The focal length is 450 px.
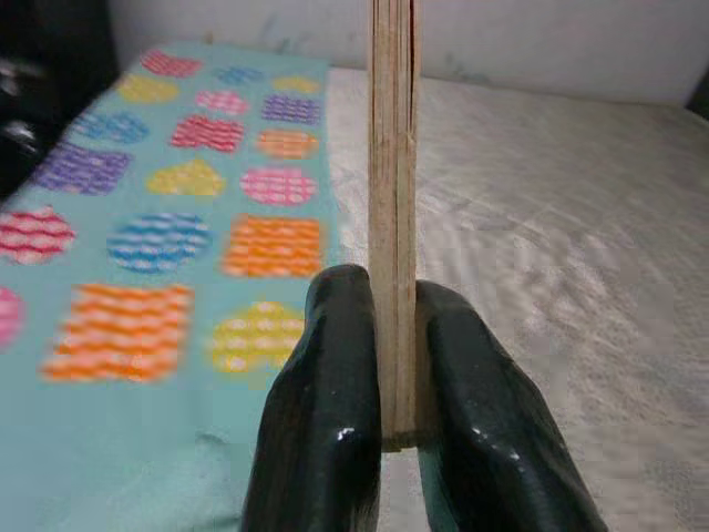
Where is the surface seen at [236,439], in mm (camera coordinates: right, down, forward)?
(-115, 164, 419)

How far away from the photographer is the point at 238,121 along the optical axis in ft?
3.12

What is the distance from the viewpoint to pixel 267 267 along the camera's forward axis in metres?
0.62

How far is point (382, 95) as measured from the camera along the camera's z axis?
0.09m

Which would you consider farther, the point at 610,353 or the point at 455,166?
the point at 455,166

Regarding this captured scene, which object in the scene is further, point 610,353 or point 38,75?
point 38,75

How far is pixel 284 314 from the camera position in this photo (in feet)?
1.82

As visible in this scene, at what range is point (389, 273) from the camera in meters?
0.08

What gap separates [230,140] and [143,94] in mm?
260

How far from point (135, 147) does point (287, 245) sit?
0.38 metres

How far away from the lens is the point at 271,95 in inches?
42.65

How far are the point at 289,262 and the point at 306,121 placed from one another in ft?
1.61

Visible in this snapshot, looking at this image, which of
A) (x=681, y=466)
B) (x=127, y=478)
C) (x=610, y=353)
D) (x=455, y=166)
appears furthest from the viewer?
(x=455, y=166)

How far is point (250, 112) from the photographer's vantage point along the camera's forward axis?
99.2cm

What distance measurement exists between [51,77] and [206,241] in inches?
29.19

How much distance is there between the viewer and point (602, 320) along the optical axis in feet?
2.06

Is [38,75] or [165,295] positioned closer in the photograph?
[165,295]

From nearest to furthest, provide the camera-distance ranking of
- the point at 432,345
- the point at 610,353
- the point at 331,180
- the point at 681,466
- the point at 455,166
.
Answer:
the point at 432,345 < the point at 681,466 < the point at 610,353 < the point at 331,180 < the point at 455,166

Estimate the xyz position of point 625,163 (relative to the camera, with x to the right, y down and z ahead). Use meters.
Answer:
(0.661, -0.251, 1.109)

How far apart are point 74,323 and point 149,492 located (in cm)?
23.2

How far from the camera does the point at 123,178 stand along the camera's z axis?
2.408 feet

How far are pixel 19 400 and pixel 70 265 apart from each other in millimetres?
200

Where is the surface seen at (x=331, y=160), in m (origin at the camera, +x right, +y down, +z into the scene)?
(-0.055, -0.206, 0.887)
